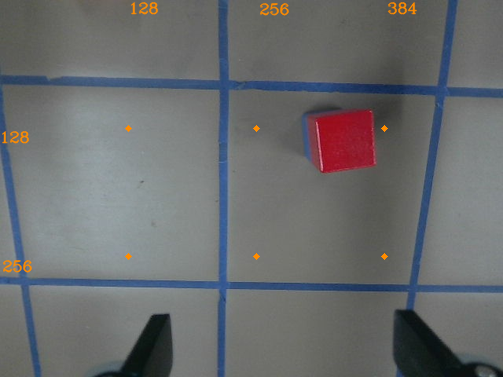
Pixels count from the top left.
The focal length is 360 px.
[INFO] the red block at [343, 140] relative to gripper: right 2.6 in / up 3.4 in / forward 6.6 in
